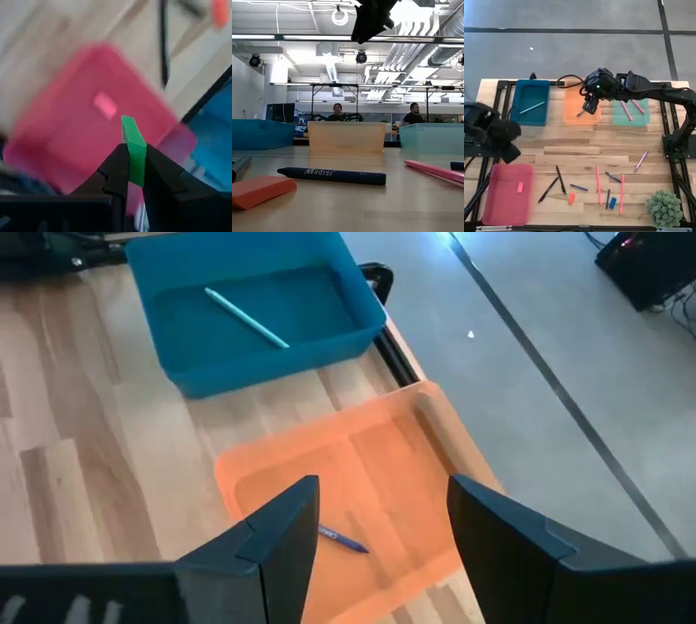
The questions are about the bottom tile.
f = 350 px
1. Current distance from fingertips to the blue pen at 342,538?
27.9 centimetres
2. Test item: indicate whether the light stick at 246,317 is located left or right of the gripper.
left
3. Compute the distance along the gripper's forward axis from the finger tips to the light stick at 246,317.
37.5 centimetres
4. What's the tool-frame vertical offset between the gripper's line and the light stick at 246,317?
up by 3.0 centimetres
